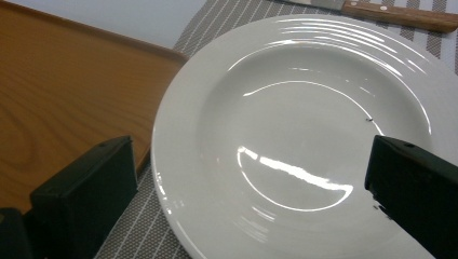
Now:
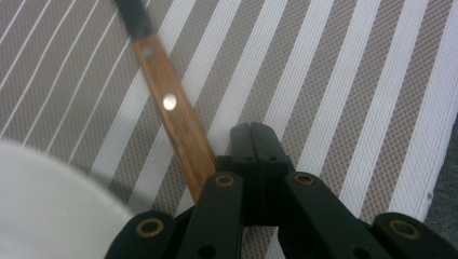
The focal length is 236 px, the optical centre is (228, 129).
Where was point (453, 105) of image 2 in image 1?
out of view
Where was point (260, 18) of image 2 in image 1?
out of view
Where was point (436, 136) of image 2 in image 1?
out of view
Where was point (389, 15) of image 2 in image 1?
out of view
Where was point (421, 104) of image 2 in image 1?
out of view
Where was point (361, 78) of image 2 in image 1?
out of view
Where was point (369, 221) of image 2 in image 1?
out of view
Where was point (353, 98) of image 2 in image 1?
out of view
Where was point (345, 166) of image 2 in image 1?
out of view
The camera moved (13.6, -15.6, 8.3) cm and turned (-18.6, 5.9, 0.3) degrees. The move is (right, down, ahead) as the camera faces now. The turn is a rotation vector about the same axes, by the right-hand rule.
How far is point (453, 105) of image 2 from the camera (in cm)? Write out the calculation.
In image 1: out of view, so can't triangulate
Depth by eye: about 11.4 cm
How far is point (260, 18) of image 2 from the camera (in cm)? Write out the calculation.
In image 1: out of view, so can't triangulate
Depth by eye: about 12.1 cm
